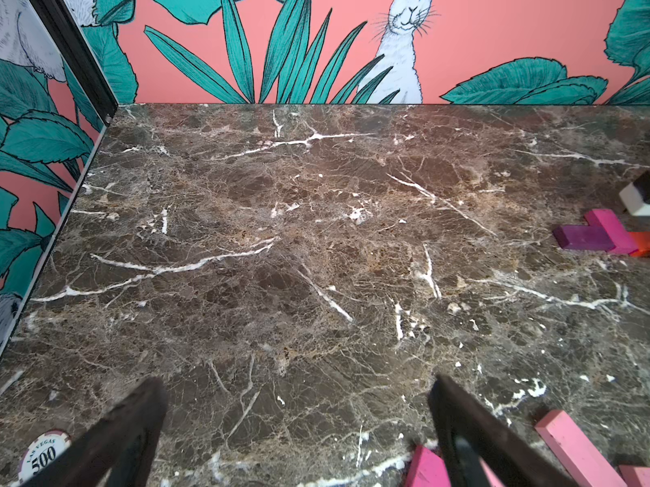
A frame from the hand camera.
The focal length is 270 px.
**Distance of the marble table at column 292, row 252 relative to the point at column 161, row 171? Report lengths in mm. Answer in a sentence.**
The point at column 161, row 171 and the marble table at column 292, row 252 are 239 mm apart.

**The marble table at column 292, row 252 — depth? Report lengths in mm. Answer in a sentence.**
The camera sees the marble table at column 292, row 252 at a depth of 352 mm.

**Of the point at column 283, row 15 and the point at column 602, row 91, which one is farther from the camera? Answer in a sentence.**
Measured from the camera, the farther of the point at column 602, row 91 and the point at column 283, row 15 is the point at column 602, row 91.

**From where this photo was taken, how far away is the point at column 148, row 263? Report lengths in mm. Answer in a sentence.**
The distance between the lens and the point at column 148, row 263 is 317 mm.

**Is the point at column 204, row 360 in front of the point at column 278, row 110, as seen from the camera?**
yes

**Which would the camera see as farther away: the point at column 60, row 449 or the point at column 161, row 171? Answer in a sentence.**
Of the point at column 60, row 449 and the point at column 161, row 171, the one farther from the camera is the point at column 161, row 171.

